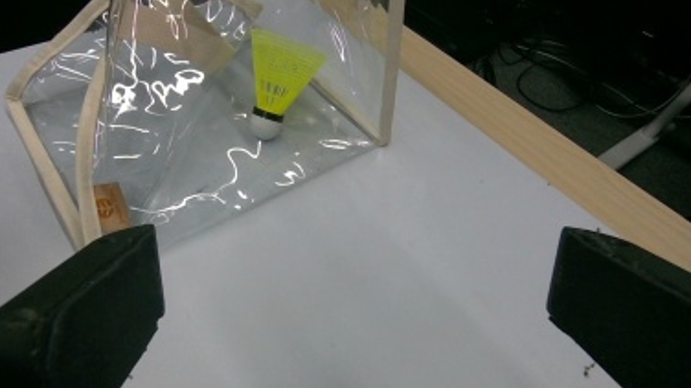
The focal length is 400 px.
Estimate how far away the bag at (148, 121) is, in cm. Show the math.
Actual size ≈ 30.9 cm
Edge pixels: (11, 121), (390, 121)
Size in pixels = 390 - 11 = 379 px
Distance from the camera = focal length × actual size / size in pixels = 400 × 30.9 / 379 = 32.6 cm
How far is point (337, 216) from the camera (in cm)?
30.1
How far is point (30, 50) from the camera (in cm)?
38.7
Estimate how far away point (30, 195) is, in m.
0.29
